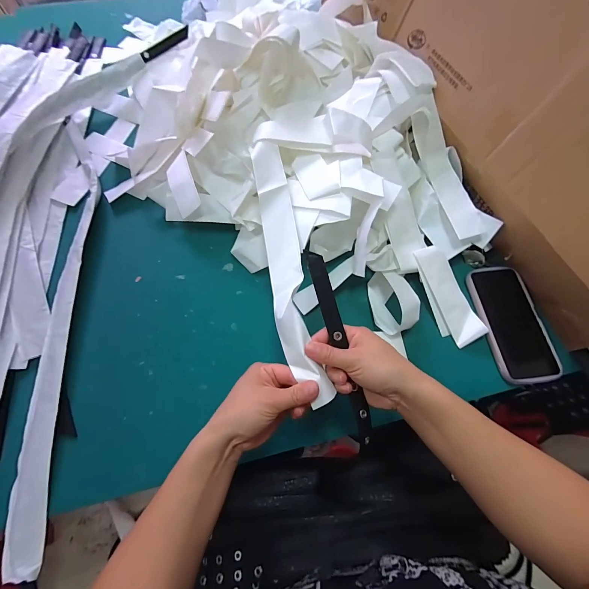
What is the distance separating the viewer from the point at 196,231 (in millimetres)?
507

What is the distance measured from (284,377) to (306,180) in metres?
0.289

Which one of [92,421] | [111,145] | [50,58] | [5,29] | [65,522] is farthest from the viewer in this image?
[65,522]

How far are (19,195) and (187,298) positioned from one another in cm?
34.2

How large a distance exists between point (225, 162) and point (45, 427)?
442mm

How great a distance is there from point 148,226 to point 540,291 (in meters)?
0.618

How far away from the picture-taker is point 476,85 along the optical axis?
43.7 cm

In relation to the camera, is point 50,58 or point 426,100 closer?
point 426,100

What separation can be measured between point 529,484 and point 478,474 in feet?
0.126

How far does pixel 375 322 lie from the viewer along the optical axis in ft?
1.409

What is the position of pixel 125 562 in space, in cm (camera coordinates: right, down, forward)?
(-14.5, 23.0, 25.8)

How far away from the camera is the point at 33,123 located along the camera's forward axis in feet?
1.767

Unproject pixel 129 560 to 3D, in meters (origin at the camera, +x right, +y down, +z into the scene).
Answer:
(-0.142, 0.229, 0.258)

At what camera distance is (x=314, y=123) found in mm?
468

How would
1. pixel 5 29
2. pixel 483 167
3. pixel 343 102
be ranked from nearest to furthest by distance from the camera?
1. pixel 483 167
2. pixel 343 102
3. pixel 5 29

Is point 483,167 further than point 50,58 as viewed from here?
No

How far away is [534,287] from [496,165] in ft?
0.610

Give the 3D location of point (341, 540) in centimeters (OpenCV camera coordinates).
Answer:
(6.0, 31.8, 38.9)

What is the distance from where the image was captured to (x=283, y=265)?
0.396m

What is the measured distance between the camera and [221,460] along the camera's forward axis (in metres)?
0.297

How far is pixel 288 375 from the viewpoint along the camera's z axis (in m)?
0.319

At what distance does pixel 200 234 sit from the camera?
505 mm

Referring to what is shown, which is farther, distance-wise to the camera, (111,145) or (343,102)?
(111,145)
